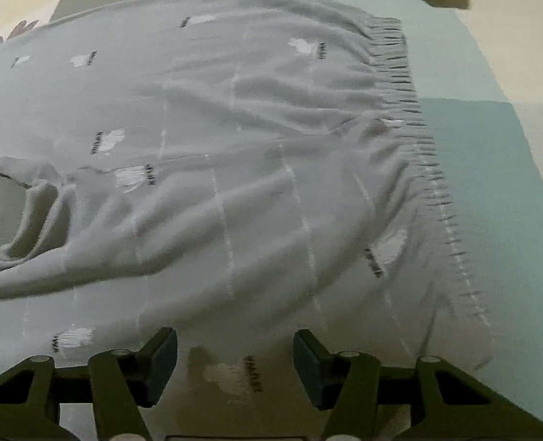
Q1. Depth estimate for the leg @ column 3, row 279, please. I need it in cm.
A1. 18.3 cm

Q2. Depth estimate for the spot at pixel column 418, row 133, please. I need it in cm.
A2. 19.8 cm

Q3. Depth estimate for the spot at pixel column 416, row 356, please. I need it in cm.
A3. 15.4 cm

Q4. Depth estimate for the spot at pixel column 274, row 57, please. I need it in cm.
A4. 23.5 cm

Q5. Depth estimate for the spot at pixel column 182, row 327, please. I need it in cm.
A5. 16.9 cm

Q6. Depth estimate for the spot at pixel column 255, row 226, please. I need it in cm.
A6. 18.6 cm

